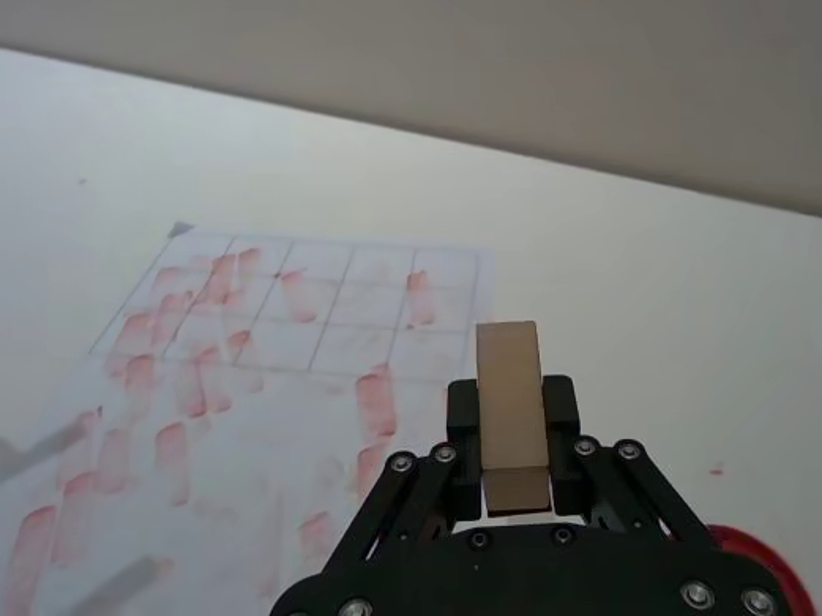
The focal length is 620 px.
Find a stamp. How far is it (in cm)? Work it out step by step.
Position in the image: (510, 411)
Edge pixels: (506, 323), (518, 511)
Apparent span = √((518 − 506)² + (511 − 323)²) = 188 px
True span ≈ 5.0 cm
Distance from the camera = focal length × true span / apparent span = 620 × 5.0 / 188 = 16.5 cm
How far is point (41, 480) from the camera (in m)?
0.279
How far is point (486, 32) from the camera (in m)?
0.405
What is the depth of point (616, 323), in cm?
34.2
